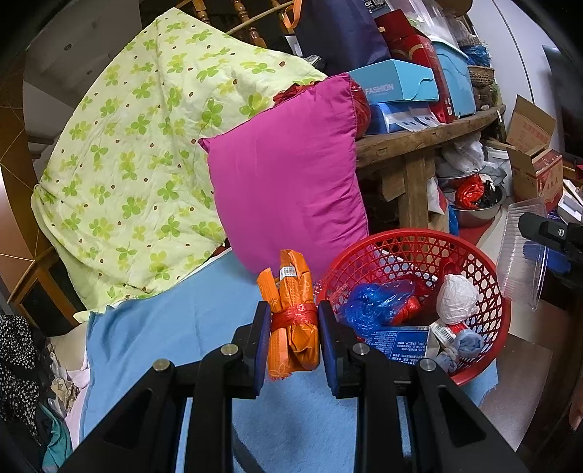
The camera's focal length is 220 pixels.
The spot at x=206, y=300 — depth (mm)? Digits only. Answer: 580
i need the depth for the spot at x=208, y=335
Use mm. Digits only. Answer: 450
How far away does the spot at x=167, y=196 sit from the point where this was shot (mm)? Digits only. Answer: 887
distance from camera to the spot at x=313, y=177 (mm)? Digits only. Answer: 314
